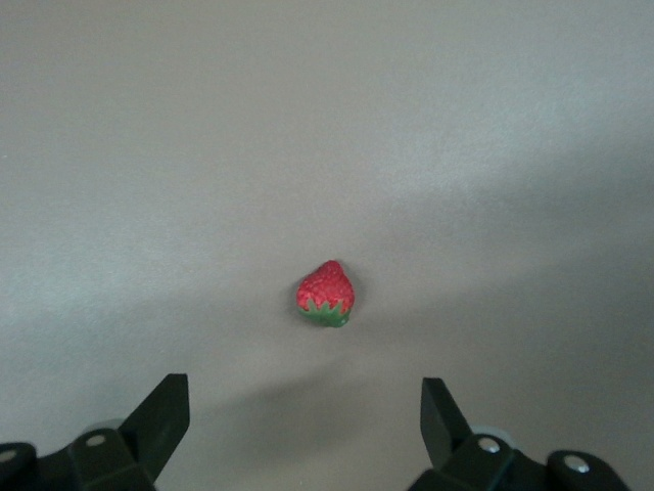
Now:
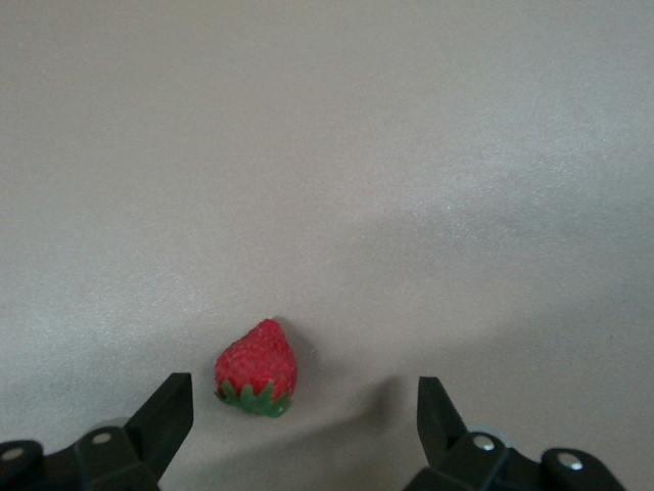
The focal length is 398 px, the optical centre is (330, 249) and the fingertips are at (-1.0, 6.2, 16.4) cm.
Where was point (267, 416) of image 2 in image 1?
[332, 327]
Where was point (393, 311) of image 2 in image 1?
[421, 259]
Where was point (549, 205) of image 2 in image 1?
[539, 189]
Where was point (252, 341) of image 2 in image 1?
[325, 273]
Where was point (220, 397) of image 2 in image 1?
[303, 310]
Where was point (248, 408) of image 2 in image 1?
[324, 318]
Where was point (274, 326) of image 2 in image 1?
[337, 265]
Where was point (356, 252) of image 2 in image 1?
[395, 215]
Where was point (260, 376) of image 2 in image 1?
[333, 297]
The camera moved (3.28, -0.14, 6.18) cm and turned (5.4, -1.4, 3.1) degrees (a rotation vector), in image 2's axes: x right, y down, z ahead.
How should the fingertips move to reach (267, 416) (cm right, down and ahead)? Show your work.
In image 1: (332, 327)
Lens distortion: small
With the camera's turn undone = (332, 327) rotated by (-5.4, 1.4, -3.1) degrees = (347, 366)
Disparity in x = 347 - 267 = 80 px
Pixels from centre = 347 - 330 = 17 px
Depth = (focal length × move right - pixels from centre × move ahead) / disparity = (398 × 3.28 - 17 × 6.18) / 80 = (1305.44 - 105.06) / 80 = 1200.38 / 80 = 15.0 cm
Right of the camera = (x - centre x) × depth / focal length = (267 - 330) × 15.0 / 398 = -2.4 cm
Down from the camera = (y - centre y) × depth / focal length = (416 - 249) × 15.0 / 398 = 6.3 cm
From the fingertips = (right, down, depth) - fingertips = (-2.4, 6.3, 15.0) - (-1.0, 6.2, 16.4) = (-1.4, 0.1, -1.4) cm
Would the fingertips close on that exact spot? yes
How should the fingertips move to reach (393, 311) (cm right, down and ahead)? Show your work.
In image 1: (421, 259)
Lens distortion: small
With the camera's turn undone = (421, 259) rotated by (-5.4, 1.4, -3.1) degrees = (433, 292)
Disparity in x = 433 - 393 = 40 px
Pixels from centre = 433 - 330 = 103 px
Depth = (focal length × move right - pixels from centre × move ahead) / disparity = (398 × 3.28 - 103 × 6.18) / 40 = (1305.44 - 636.54) / 40 = 668.9 / 40 = 16.7 cm
Right of the camera = (x - centre x) × depth / focal length = (393 - 330) × 16.7 / 398 = 2.6 cm
Down from the camera = (y - centre y) × depth / focal length = (311 - 249) × 16.7 / 398 = 2.6 cm
From the fingertips = (right, down, depth) - fingertips = (2.6, 2.6, 16.7) - (-1.0, 6.2, 16.4) = (3.6, -3.6, 0.3) cm
Would the fingertips close on that exact spot? no
